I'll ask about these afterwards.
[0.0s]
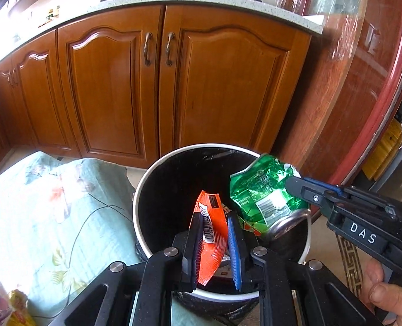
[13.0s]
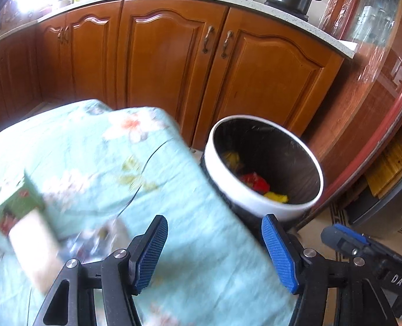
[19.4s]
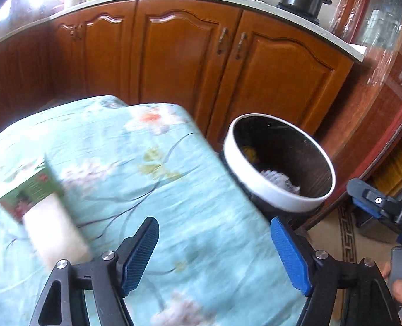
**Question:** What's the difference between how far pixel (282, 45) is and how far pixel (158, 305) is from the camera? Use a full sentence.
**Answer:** Pixel (282, 45) is farther from the camera than pixel (158, 305) by 14.8 inches.

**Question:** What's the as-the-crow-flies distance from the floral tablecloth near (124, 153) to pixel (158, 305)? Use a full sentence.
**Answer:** The distance of the floral tablecloth near (124, 153) from pixel (158, 305) is about 7.3 inches.

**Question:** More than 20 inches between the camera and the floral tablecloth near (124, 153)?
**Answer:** no

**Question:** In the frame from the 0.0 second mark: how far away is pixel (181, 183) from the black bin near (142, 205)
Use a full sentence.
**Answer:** In the real scene, the black bin near (142, 205) and pixel (181, 183) are separated by 3.1 inches, point to point.

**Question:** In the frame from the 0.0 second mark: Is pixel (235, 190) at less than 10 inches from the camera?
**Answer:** yes

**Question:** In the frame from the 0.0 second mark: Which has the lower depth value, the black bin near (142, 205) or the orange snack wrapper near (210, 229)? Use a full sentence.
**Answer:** Of the orange snack wrapper near (210, 229) and the black bin near (142, 205), the one nearer the lens is the orange snack wrapper.

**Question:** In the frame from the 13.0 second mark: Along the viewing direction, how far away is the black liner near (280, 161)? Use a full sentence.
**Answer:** The distance between the lens and the black liner near (280, 161) is 13.3 inches.

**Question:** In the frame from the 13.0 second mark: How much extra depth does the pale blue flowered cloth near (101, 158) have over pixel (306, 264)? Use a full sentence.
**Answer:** The front-to-back separation from pixel (306, 264) back to the pale blue flowered cloth near (101, 158) is 5.7 inches.

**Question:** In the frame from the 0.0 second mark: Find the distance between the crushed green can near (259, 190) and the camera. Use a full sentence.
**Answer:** In camera coordinates, the crushed green can near (259, 190) has a depth of 6.4 inches.

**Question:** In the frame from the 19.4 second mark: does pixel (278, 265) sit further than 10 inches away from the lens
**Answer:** no

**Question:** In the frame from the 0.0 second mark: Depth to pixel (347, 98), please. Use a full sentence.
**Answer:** Measured from the camera, pixel (347, 98) is 14.6 inches away.

